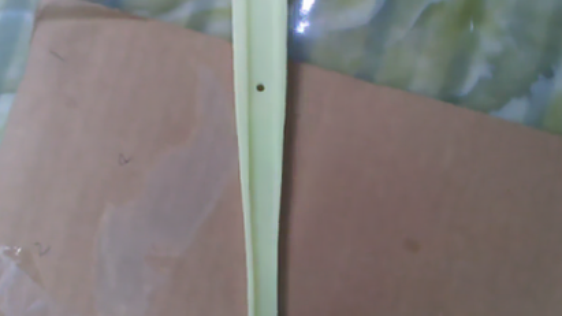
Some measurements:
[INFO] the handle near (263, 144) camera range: 26 cm
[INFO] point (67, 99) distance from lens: 27 cm
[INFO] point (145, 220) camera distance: 26 cm
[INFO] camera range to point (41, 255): 26 cm
